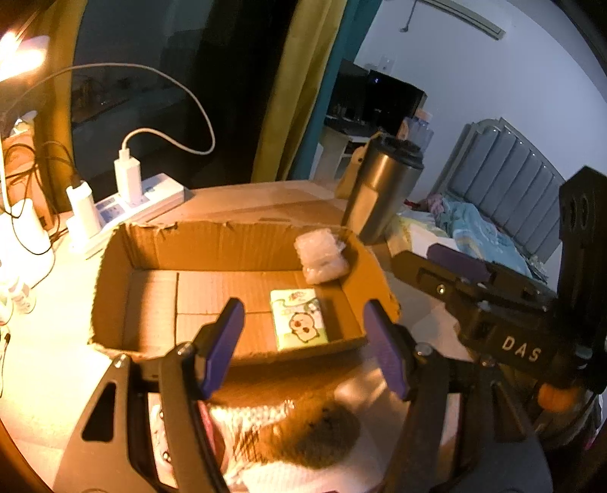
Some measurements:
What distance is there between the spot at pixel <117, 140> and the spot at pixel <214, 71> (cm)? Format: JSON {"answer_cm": 38.8}
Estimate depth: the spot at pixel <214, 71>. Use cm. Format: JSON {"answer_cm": 56.5}
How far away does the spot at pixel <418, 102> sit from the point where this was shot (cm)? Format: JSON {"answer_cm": 124.1}
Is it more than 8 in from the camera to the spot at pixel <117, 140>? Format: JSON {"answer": true}
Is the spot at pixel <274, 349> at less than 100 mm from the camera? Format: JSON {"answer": false}
